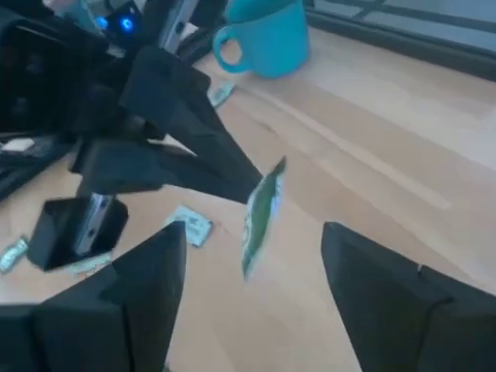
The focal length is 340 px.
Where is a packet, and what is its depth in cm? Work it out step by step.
Position in the image: (260, 216)
Edge pixels: (246, 212), (271, 220)
Size in pixels = √((271 − 246)² + (220 − 212)²) = 26 px
Real size ≈ 1.0 cm
Depth = focal length × real size ÷ size in pixels = 340 × 1.0 ÷ 26 = 13.1 cm
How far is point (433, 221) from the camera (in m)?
0.286
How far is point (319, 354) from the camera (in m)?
0.256
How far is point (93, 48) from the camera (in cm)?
16.0
